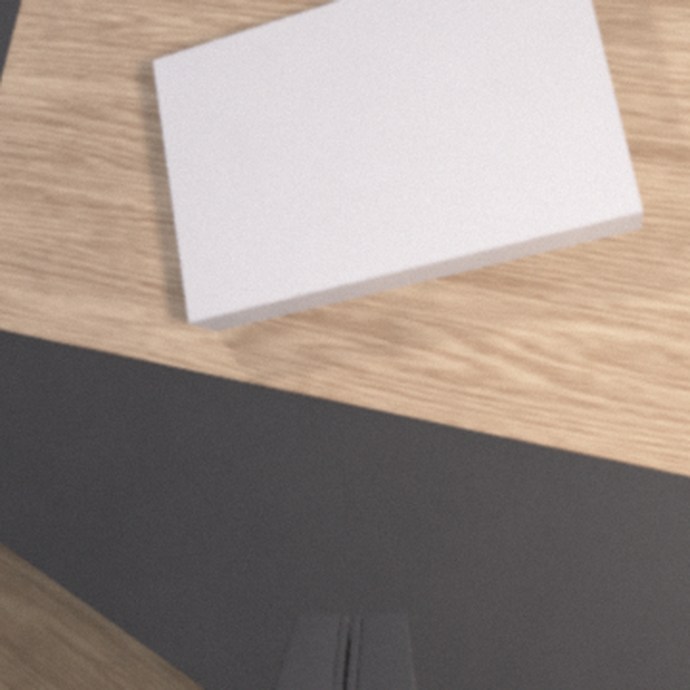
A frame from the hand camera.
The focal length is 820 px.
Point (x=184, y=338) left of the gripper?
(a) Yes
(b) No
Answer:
a
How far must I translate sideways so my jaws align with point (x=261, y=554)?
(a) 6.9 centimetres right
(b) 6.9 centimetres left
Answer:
b
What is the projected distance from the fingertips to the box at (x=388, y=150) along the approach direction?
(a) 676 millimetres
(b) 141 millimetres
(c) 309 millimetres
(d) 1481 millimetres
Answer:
c
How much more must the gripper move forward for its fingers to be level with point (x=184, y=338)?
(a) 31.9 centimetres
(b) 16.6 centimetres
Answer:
a
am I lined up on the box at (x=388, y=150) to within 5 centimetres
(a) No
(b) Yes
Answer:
b
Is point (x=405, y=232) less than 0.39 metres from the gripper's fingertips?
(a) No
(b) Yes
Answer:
b
